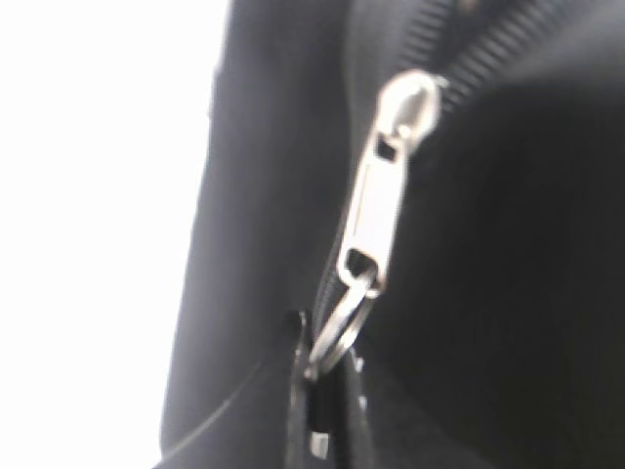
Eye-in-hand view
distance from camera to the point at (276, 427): 71 millimetres.
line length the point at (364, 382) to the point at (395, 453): 20 millimetres.
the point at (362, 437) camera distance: 69 millimetres.
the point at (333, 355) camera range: 96 millimetres.
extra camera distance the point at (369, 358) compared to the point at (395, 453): 30 millimetres.
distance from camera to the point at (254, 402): 78 millimetres.
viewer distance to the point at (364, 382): 85 millimetres.
